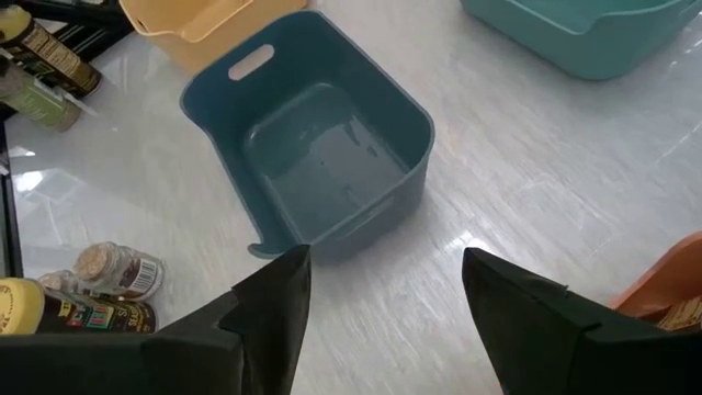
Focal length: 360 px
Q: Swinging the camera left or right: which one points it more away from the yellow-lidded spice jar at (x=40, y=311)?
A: Right
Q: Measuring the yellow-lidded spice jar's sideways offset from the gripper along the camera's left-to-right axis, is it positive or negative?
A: Negative
